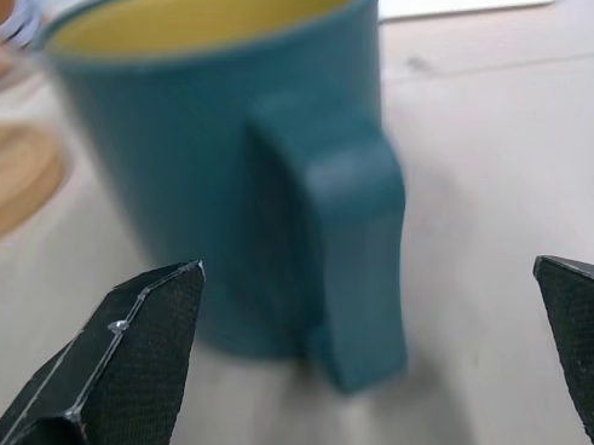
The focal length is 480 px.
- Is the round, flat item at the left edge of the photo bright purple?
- No, the round, flat item at the left edge is a light wood-like tan.
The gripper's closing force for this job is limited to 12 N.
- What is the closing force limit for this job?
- 12 N
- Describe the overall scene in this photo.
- A close-up, blurry view shows a teal mug with a yellow interior standing on a pale surface, its handle facing the camera. Two dark gripper fingers reach in from the lower left and the right edge. A round tan item sits at the left, and part of a white object is visible at the top.
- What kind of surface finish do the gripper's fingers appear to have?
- They look black and scuffed, with a slightly shiny, wrinkled texture.
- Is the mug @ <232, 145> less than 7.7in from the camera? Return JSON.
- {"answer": true}
